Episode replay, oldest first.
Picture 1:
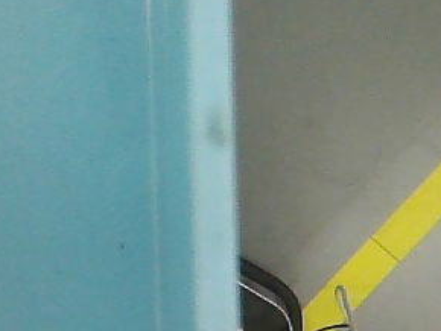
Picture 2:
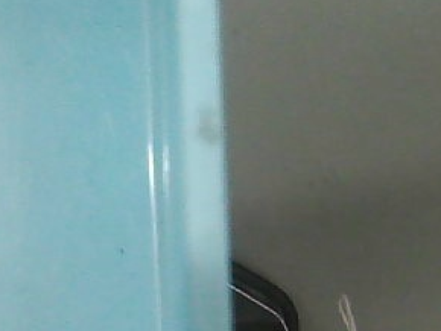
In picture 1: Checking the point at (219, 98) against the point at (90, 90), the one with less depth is the point at (219, 98).
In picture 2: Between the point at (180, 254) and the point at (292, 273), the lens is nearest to the point at (180, 254).
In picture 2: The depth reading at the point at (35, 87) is 18 centimetres.
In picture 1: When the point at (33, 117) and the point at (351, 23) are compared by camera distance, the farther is the point at (351, 23).
